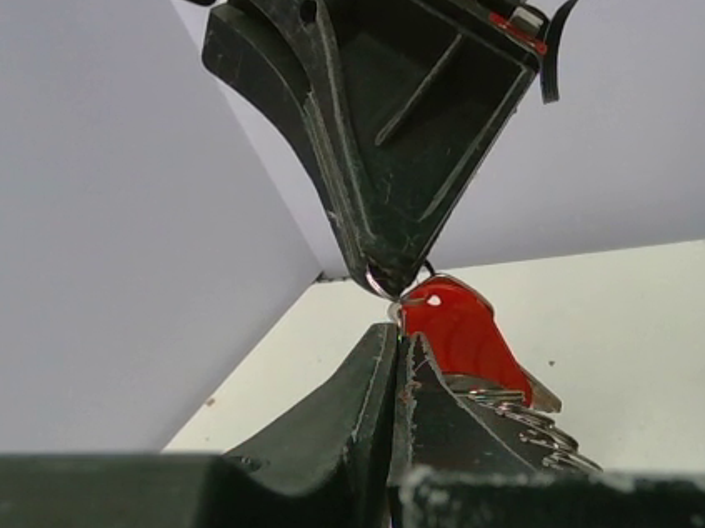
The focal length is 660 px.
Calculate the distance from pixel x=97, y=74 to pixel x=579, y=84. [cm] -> 57.4 cm
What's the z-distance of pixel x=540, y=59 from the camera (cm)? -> 19.4 cm
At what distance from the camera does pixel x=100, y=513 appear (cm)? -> 3.3 cm
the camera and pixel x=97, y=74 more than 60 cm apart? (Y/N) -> Y
